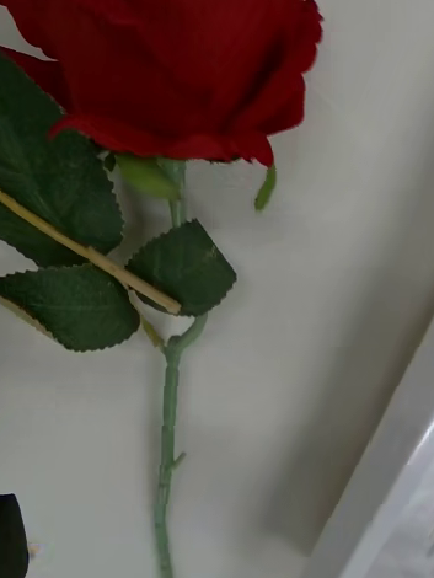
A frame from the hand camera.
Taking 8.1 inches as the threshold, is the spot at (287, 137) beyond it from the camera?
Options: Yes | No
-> No
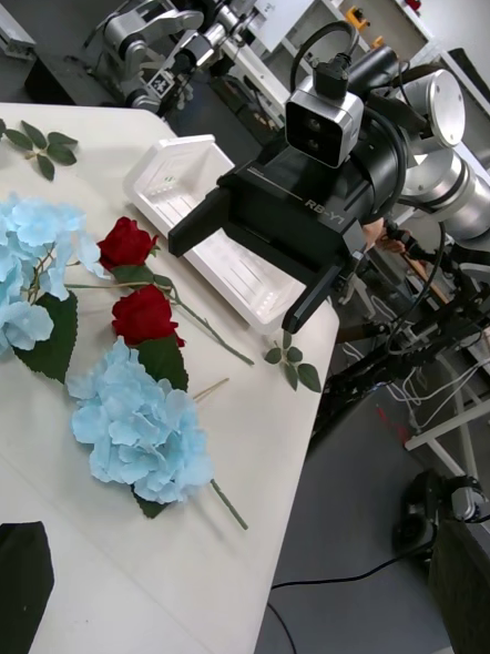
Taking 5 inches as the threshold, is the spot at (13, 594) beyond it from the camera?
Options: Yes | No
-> No
